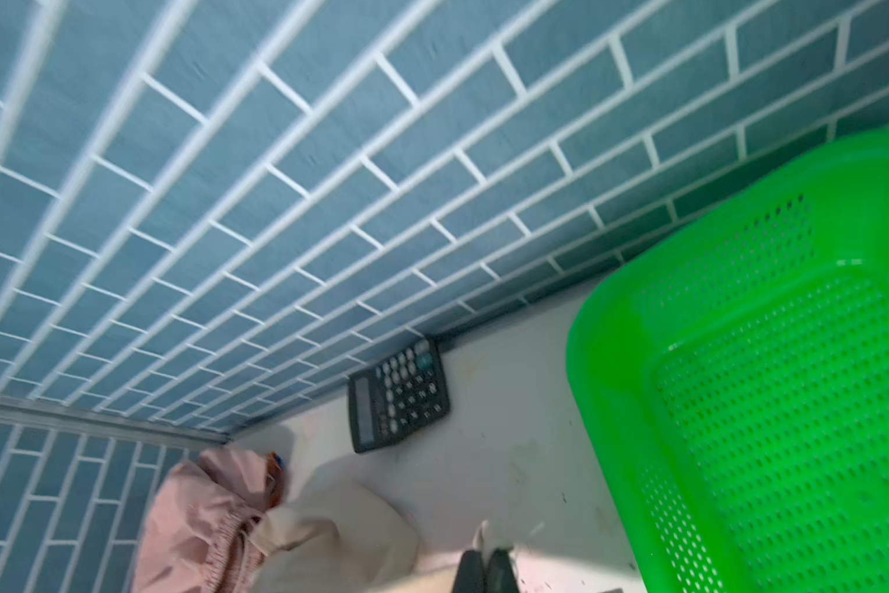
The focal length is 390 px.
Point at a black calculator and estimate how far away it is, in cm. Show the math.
Location: (398, 392)
Edges: (350, 421), (443, 373)
Size in pixels = sqrt((443 - 350)^2 + (421 - 373)^2) = 105 px
Real size ≈ 14.9 cm
Distance from the camera = focal length * real size / size in pixels = 390 * 14.9 / 105 = 55.3 cm
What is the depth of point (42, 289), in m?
0.41
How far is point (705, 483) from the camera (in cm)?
32.5
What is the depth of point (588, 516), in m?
0.37
